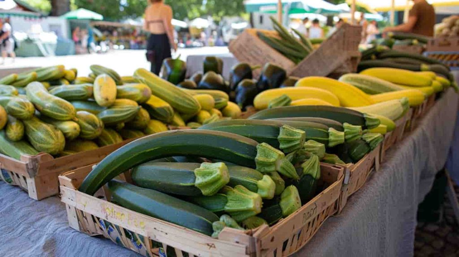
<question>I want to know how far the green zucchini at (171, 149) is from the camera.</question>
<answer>approximately 106.5 centimetres</answer>
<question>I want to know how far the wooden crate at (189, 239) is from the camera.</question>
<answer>approximately 89.7 centimetres</answer>
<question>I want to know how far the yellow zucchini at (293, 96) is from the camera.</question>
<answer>approximately 173.0 centimetres</answer>
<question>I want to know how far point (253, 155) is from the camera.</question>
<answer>approximately 101.9 centimetres</answer>
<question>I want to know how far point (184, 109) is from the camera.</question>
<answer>approximately 163.5 centimetres</answer>
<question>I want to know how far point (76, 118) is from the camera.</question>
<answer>approximately 136.0 centimetres</answer>
